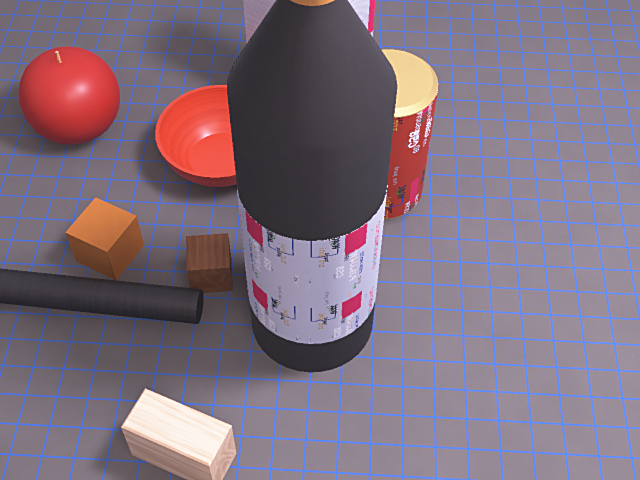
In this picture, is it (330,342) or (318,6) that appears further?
(330,342)

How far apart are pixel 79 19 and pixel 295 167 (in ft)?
1.556

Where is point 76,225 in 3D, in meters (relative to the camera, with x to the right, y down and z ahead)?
(-0.176, -0.011, 0.658)

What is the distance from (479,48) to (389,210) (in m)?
0.220

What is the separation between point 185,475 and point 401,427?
0.145 m

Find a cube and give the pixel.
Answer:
(105, 238)

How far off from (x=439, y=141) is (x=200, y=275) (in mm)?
240

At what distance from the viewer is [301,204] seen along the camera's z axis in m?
0.479

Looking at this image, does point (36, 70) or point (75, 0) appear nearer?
point (36, 70)

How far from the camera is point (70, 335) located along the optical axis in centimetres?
64.6

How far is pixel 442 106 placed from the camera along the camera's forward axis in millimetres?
782

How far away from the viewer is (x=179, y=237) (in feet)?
2.289

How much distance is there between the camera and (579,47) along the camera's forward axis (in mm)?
827

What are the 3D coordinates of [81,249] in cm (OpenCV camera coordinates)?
(-17.4, 0.7, 66.3)

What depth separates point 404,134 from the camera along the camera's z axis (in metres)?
0.628

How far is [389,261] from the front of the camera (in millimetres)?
686

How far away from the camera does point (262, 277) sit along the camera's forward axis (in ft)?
1.824

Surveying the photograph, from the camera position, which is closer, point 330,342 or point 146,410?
point 146,410
